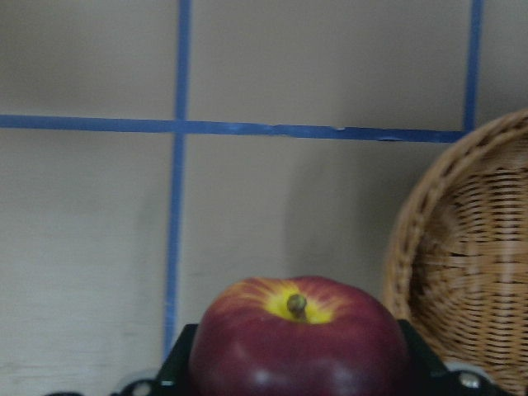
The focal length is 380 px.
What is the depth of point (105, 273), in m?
0.302
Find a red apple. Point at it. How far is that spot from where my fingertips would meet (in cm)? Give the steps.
Where the fingertips would meet: pixel (293, 336), depth ≈ 16.0 cm
Red apple: pixel (305, 336), depth ≈ 12.8 cm
Ahead = object depth - fingertip depth = 12.8 - 16.0 = -3.2 cm
Right of the fingertips ≈ 0.2 cm
Down from the fingertips ≈ -1.2 cm
Distance = √(ahead² + right² + down²) = √((-3.2)² + 0.2² + (-1.2)²) = 3.4 cm
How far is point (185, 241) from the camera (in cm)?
30.3
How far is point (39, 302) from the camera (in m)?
0.301
